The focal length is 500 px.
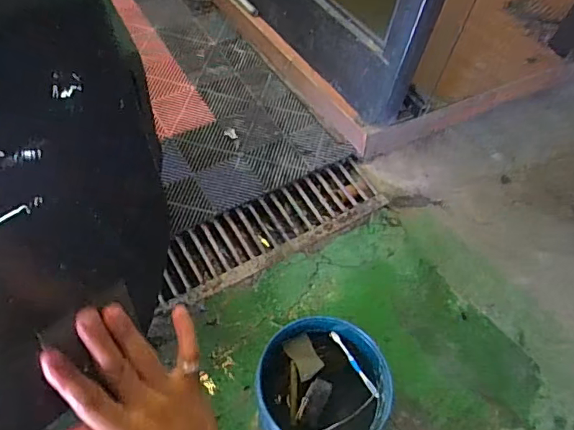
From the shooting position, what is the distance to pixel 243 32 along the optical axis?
7.341 ft

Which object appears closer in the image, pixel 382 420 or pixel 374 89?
pixel 382 420

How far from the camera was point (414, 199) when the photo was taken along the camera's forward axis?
78.19 inches

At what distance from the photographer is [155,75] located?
2140 mm

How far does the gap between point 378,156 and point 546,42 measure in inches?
46.39

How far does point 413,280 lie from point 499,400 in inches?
16.76

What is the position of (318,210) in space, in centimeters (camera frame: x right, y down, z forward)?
(11.8, -1.5, 183.8)

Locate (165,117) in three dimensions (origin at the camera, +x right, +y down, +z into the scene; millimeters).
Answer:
(-479, -386, 1961)

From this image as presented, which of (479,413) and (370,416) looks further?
(479,413)

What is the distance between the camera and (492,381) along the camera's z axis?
4.826 ft

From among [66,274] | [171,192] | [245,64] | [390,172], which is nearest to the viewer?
[66,274]

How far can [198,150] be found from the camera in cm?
188.0

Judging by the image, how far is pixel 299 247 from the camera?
1.732m

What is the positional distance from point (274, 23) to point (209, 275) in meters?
1.174

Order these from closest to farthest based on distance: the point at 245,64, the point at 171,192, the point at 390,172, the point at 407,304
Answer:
the point at 407,304
the point at 171,192
the point at 390,172
the point at 245,64

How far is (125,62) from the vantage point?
973 millimetres

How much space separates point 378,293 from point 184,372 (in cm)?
124.9

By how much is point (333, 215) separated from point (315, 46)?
0.696 m

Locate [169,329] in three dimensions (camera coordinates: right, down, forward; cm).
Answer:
(-36.2, 35.0, 152.6)

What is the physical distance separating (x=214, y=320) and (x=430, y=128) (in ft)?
3.834

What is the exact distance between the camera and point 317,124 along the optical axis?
2052 millimetres

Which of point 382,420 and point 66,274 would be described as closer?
point 66,274

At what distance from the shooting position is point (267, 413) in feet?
3.632
